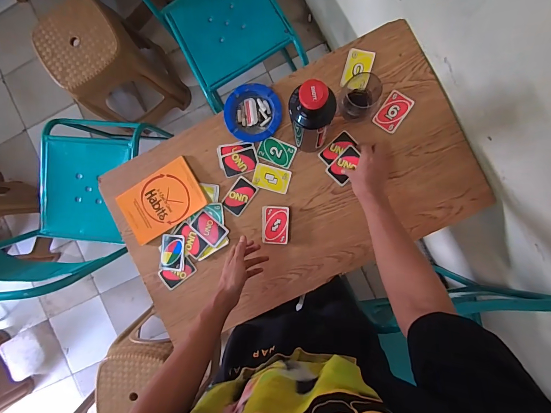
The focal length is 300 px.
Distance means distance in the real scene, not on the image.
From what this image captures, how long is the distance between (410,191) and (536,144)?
0.23 meters

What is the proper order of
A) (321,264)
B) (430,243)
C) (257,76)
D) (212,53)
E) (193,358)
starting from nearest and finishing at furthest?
(193,358)
(321,264)
(212,53)
(430,243)
(257,76)

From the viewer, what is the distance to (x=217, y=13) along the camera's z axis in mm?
971

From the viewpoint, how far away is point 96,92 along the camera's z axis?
104.5 centimetres

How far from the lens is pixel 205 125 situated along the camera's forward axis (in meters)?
0.72

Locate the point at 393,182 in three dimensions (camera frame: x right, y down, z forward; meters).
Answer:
(0.261, -0.053, 0.673)

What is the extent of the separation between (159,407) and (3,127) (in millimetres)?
1721

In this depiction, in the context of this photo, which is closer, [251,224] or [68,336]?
[251,224]

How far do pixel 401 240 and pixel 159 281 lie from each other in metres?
0.56

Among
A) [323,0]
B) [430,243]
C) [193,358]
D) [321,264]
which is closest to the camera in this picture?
[193,358]

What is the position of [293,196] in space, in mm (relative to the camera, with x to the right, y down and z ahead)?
(42, -22, 702)

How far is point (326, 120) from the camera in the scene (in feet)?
1.57

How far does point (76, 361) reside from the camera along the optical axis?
1.44 m

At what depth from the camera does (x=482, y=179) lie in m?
0.65

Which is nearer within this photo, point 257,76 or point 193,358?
point 193,358

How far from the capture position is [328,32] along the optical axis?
46.99 inches

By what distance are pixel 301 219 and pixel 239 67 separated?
0.56 meters

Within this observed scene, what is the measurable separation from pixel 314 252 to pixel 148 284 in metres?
0.40

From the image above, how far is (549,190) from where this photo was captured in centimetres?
50.6

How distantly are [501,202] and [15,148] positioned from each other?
1.94m

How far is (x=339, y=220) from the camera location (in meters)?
0.69

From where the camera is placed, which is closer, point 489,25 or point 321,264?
point 489,25

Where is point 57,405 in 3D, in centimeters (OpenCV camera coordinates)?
(-106.6, 97.6, 149.0)
